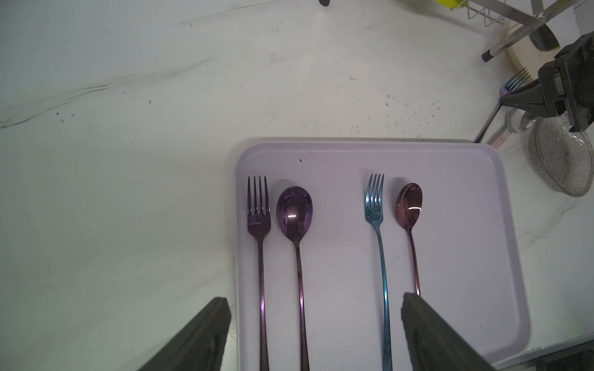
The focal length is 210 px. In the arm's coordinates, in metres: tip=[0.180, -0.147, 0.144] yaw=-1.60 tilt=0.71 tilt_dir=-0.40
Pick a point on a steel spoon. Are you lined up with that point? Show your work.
Steel spoon: pixel (294, 206)
Going straight down, the gripper lands at: (264, 260)
Error right in the picture ≈ 0.028 m
Error up in the picture ≈ 0.051 m
Picture right, in the arm's axes = (cos(yaw), sin(yaw)) = (cos(-1.60), sin(-1.60)) = (-0.029, -1.000)
Picture up, in the arm's axes = (-sin(yaw), cos(yaw)) = (1.000, -0.029)
Move = error right · picture right + error up · picture up = 0.028 · (-0.029, -1.000) + 0.051 · (1.000, -0.029) = (0.050, -0.029) m
Goal = tip + move = (0.180, -0.147) + (0.050, -0.029) = (0.230, -0.176) m
Length of the move = √(0.050² + (-0.029)²) = 0.058 m
Lined up (within 0.02 m)? 0.058 ≥ 0.02, so no
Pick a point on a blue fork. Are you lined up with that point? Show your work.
Blue fork: pixel (374, 214)
Going straight down, the gripper lands at: (264, 260)
Error right in the picture ≈ 0.132 m
Error up in the picture ≈ 0.045 m
Picture right, in the arm's axes = (cos(yaw), sin(yaw)) = (cos(-1.60), sin(-1.60)) = (-0.029, -1.000)
Picture up, in the arm's axes = (-sin(yaw), cos(yaw)) = (1.000, -0.029)
Move = error right · picture right + error up · picture up = 0.132 · (-0.029, -1.000) + 0.045 · (1.000, -0.029) = (0.041, -0.133) m
Goal = tip + move = (0.180, -0.147) + (0.041, -0.133) = (0.221, -0.280) m
Length of the move = √(0.041² + (-0.133)²) = 0.139 m
Lined up (within 0.02 m)? 0.139 ≥ 0.02, so no
